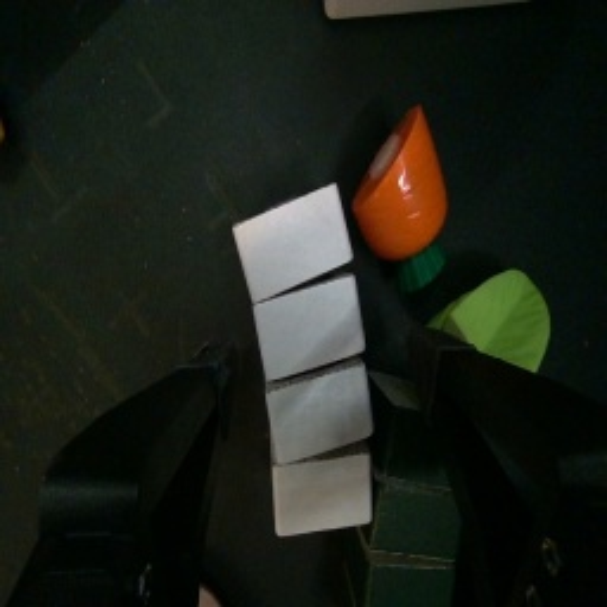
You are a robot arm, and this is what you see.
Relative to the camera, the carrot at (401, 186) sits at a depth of 5.5 inches.
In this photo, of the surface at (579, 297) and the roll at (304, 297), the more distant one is the surface at (579, 297).
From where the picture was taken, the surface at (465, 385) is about 4.0 inches away.
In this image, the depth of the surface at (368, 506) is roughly 5.6 inches.
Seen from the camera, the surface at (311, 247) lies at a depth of 5.3 inches.
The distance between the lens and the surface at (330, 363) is 5.5 inches.
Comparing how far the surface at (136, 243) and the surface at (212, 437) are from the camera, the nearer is the surface at (212, 437).
